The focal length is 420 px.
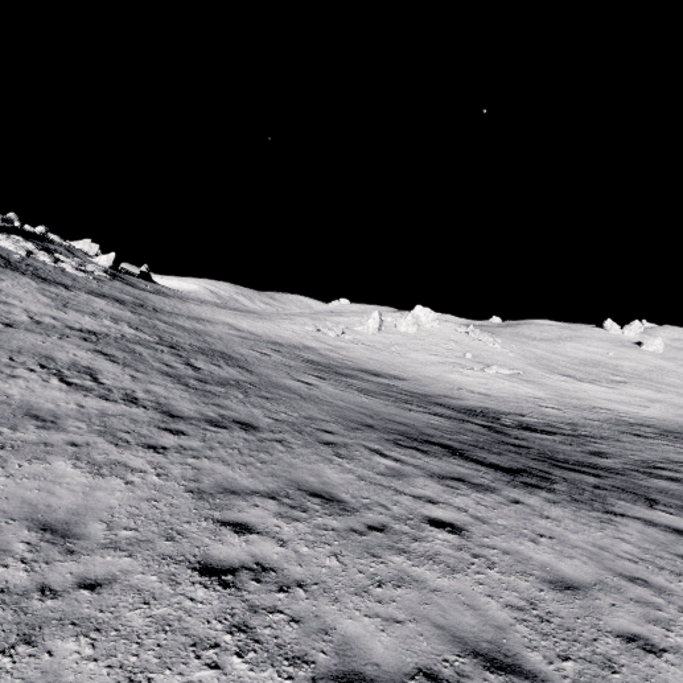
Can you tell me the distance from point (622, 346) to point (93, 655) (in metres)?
78.9

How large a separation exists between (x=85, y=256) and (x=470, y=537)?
55841mm

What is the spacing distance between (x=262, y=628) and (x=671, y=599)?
6.70 meters

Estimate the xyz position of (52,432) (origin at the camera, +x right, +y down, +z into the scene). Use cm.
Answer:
(-560, 181, 852)

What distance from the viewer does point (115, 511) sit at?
626 cm

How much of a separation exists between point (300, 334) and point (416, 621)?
34.5 m

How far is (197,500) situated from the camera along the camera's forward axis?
7.00 meters

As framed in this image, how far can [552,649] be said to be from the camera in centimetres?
492

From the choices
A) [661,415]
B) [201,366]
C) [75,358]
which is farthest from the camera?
[661,415]

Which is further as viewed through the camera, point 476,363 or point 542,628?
point 476,363

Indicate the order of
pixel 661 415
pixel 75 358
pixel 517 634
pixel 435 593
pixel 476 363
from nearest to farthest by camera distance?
1. pixel 517 634
2. pixel 435 593
3. pixel 75 358
4. pixel 661 415
5. pixel 476 363

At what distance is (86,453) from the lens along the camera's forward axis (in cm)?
792

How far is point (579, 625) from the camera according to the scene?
17.8ft

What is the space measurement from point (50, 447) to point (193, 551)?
4.06 metres

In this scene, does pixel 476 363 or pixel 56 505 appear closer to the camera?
pixel 56 505

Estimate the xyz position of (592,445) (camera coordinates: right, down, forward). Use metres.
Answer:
(11.39, 4.78, 18.27)

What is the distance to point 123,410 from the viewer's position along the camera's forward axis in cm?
1059

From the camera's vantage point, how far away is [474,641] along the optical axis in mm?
4844

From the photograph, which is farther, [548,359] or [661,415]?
[548,359]

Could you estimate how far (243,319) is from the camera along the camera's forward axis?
4054 cm

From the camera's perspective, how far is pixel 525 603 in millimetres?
5726

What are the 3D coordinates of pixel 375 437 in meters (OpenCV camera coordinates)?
(1.06, 2.93, 12.49)

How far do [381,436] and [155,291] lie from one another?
40643mm
